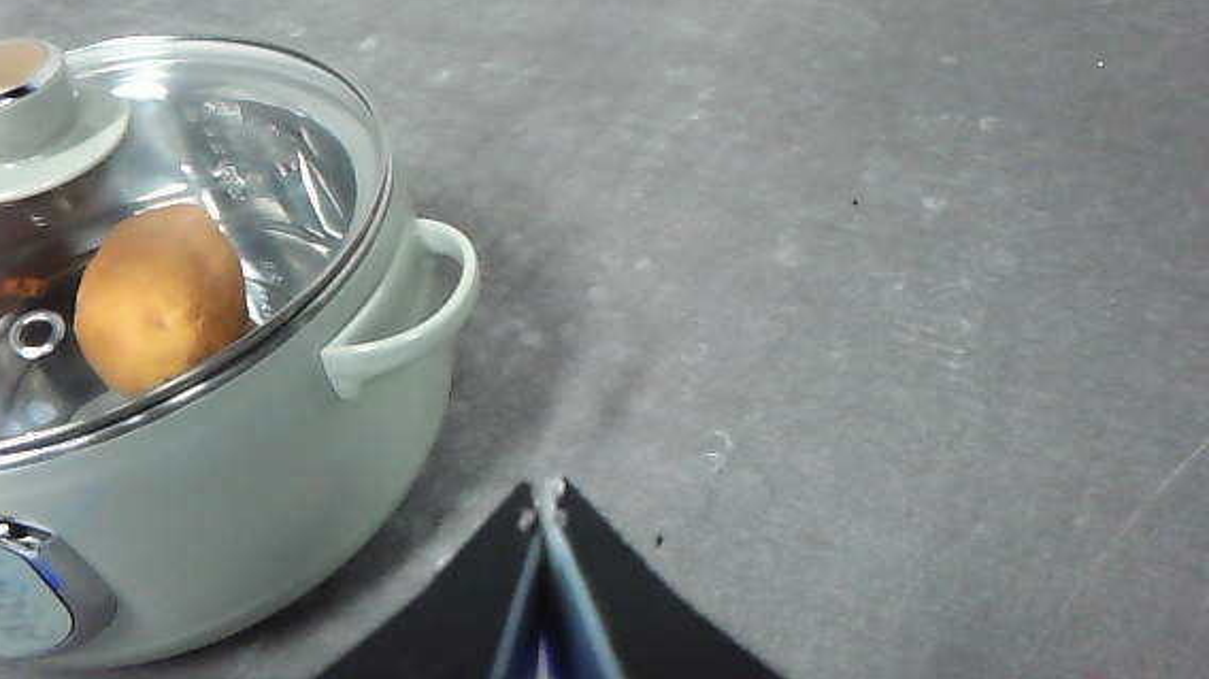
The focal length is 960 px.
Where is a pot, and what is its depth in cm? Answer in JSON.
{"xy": [169, 454], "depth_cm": 28.9}
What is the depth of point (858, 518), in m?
0.382
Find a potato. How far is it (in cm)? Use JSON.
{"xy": [162, 294], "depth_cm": 36.9}
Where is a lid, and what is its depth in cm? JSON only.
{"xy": [30, 150], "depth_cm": 31.8}
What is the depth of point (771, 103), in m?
0.595
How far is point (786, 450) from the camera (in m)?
0.409
